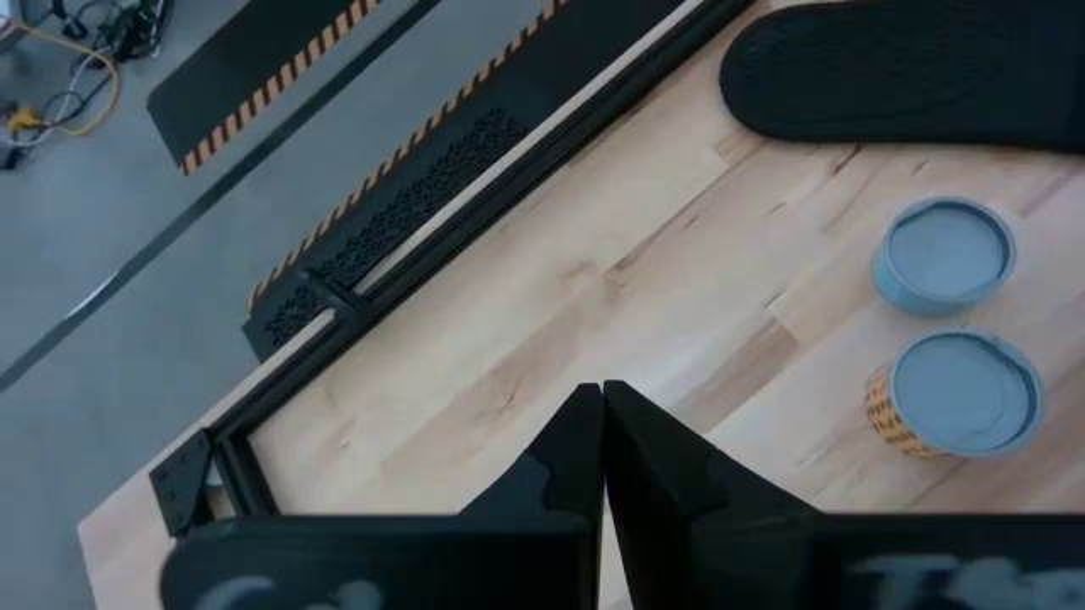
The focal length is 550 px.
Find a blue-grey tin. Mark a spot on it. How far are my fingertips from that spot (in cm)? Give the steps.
Where the fingertips would meet: pixel (599, 406), depth ≈ 11.0 cm
Blue-grey tin: pixel (945, 255), depth ≈ 31.9 cm
Ahead = object depth − fingertip depth = 31.9 − 11.0 = 20.9 cm
Right of the fingertips ≈ 22.3 cm
Down from the fingertips ≈ -5.2 cm
Total distance = √(ahead² + right² + down²) = √(20.9² + 22.3² + (-5.2)²) = 31.0 cm
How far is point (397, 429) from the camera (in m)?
0.420
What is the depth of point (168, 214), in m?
1.965
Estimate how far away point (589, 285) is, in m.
0.408
